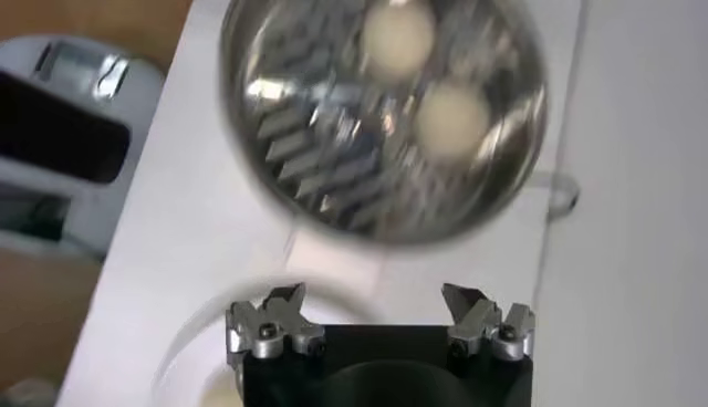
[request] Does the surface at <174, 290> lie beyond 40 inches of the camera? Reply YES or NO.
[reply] NO
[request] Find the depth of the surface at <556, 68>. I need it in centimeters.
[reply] 57.7 centimeters
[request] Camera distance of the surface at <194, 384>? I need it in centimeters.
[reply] 44.3 centimeters
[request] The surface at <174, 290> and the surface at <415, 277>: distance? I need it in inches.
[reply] 12.5 inches
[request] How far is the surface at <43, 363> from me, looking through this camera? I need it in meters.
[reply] 1.040 meters
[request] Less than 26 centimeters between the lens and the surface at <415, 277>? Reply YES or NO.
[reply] NO
